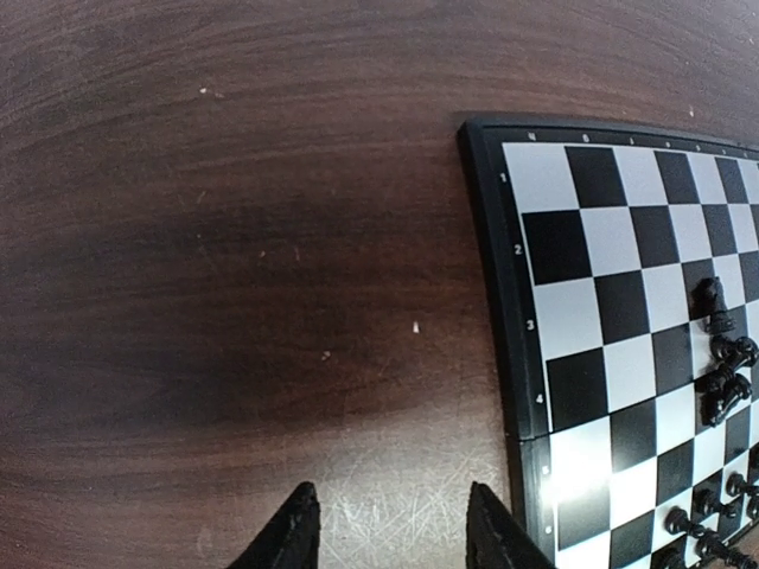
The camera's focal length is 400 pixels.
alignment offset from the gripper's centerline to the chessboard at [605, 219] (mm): right by 99, up by 50
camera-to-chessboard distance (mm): 167
